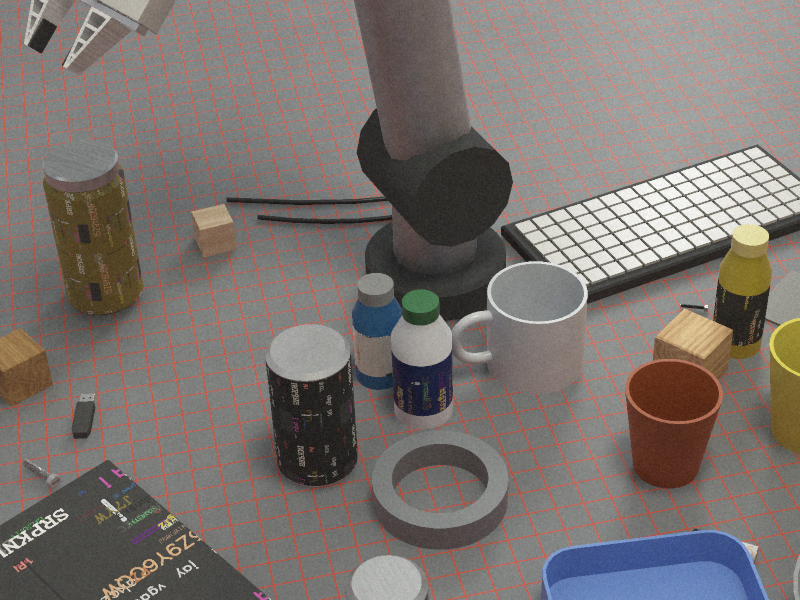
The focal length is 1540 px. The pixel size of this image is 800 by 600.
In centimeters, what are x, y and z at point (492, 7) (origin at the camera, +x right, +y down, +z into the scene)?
(11.1, -35.2, 185.2)

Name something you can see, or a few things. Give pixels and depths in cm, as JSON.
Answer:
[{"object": "jar", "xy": [92, 226], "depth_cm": 134.7}]

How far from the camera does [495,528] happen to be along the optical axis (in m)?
1.196

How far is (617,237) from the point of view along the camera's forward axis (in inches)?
57.40

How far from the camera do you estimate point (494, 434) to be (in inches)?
50.31

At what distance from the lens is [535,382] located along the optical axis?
1307 millimetres

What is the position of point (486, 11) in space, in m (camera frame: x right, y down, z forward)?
(0.104, -0.346, 1.845)

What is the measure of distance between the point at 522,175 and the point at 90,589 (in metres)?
0.659

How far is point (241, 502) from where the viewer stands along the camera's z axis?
1226mm

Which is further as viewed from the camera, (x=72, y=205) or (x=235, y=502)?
(x=72, y=205)

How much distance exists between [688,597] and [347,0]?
986mm

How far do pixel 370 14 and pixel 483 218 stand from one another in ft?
0.732

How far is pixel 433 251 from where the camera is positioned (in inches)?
54.11

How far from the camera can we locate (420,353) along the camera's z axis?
123.4cm

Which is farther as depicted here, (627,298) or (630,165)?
(630,165)

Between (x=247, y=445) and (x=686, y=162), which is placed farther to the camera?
(x=686, y=162)

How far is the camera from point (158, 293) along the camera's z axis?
1439 mm

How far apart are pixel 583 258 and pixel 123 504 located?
0.493 m
